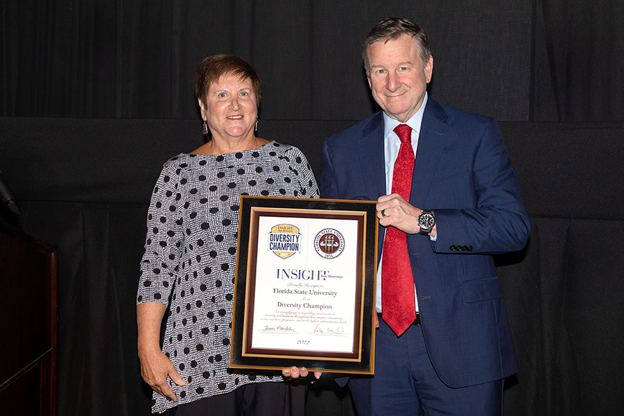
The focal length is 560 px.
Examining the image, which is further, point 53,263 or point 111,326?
point 111,326

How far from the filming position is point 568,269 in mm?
2395

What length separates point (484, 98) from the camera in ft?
8.74

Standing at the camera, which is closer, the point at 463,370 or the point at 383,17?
the point at 463,370

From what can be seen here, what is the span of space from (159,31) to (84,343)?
162cm

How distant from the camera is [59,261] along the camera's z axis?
2.71 metres

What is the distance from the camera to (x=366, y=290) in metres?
1.54

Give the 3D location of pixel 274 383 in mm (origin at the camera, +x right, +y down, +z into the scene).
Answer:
(-117, 542, 1714)

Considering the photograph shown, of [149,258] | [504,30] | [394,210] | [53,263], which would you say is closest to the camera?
[394,210]

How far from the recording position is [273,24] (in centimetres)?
280

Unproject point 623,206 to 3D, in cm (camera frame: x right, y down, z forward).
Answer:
(127, 0, 226)

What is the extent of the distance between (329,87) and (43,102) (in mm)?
1547

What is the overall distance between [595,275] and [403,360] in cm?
116

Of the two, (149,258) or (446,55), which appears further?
(446,55)

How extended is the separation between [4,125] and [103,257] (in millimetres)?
776

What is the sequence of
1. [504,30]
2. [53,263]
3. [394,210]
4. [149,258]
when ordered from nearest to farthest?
1. [394,210]
2. [149,258]
3. [53,263]
4. [504,30]

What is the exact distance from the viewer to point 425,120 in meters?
1.69

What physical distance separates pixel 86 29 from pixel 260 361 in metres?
2.25

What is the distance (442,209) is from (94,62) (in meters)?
2.20

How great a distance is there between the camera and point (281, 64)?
280 cm

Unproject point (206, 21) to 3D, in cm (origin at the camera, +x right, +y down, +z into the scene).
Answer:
(-54, -96, 285)

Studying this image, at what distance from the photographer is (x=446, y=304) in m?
1.60

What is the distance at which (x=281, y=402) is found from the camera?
172cm
